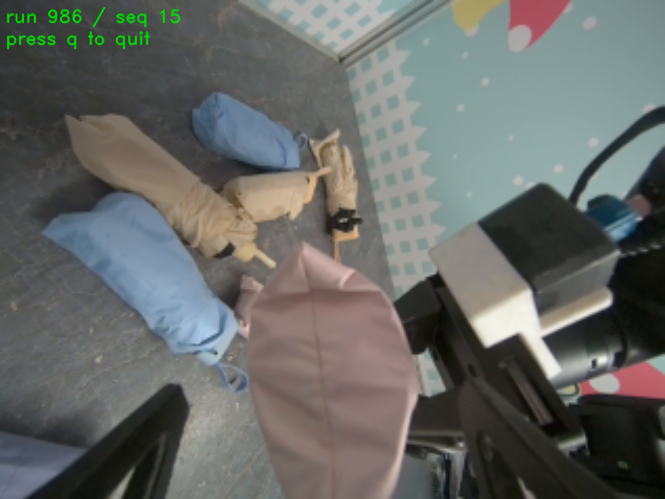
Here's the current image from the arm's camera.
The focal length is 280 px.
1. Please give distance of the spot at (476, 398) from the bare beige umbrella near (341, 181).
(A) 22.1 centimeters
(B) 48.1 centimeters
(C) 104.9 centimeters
B
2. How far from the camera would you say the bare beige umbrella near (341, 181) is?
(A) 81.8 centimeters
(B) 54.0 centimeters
B
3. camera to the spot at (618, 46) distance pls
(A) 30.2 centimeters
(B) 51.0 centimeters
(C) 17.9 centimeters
B
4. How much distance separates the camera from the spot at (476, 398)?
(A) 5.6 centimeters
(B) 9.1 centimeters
B
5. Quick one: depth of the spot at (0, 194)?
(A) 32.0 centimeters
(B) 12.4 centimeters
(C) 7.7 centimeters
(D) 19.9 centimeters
D
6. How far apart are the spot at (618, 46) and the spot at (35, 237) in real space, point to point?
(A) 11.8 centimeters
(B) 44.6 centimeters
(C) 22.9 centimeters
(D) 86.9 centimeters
D
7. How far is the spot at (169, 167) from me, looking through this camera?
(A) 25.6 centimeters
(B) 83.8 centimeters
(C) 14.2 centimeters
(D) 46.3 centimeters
A
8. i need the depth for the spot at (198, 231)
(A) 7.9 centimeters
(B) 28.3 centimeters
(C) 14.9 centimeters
B
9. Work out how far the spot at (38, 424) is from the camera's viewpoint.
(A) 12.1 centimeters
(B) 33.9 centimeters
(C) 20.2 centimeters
C
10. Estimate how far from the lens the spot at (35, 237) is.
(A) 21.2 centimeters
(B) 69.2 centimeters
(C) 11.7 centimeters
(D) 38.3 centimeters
A
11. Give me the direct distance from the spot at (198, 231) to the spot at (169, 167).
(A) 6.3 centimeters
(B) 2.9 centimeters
A
